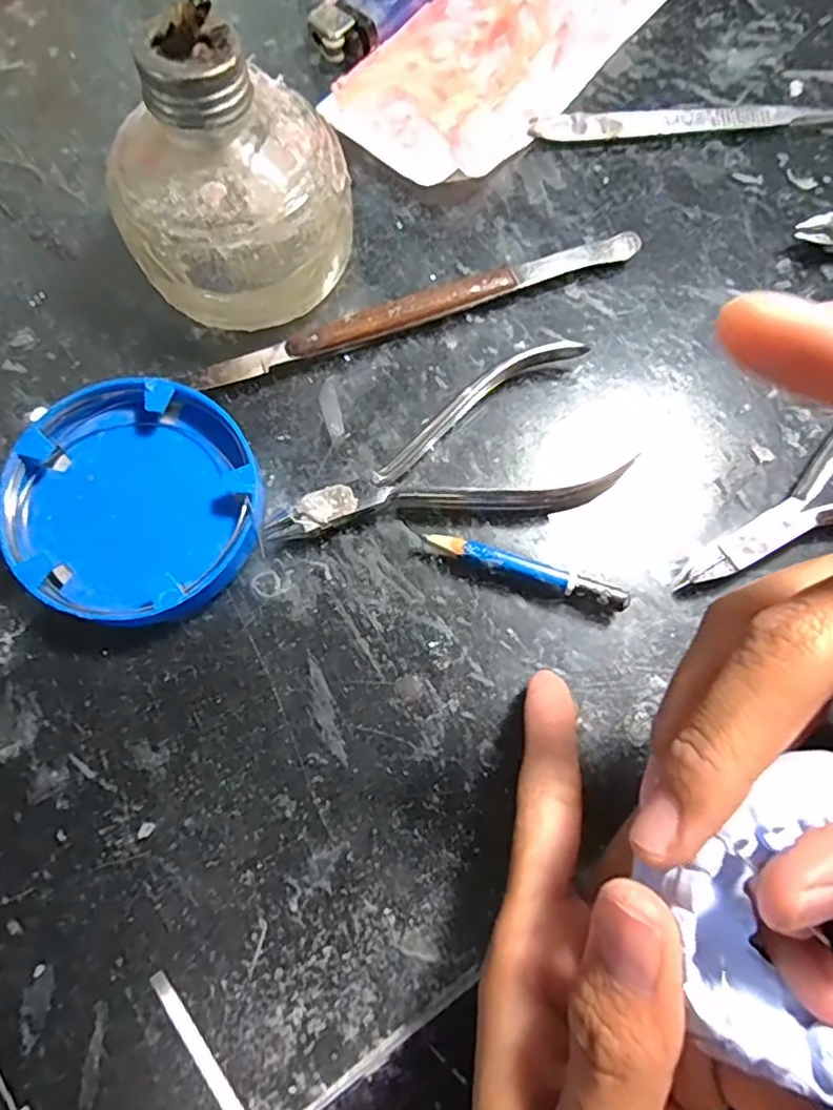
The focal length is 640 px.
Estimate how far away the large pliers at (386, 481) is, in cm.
21.7
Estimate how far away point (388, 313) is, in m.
0.23
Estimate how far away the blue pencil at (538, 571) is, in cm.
20.8
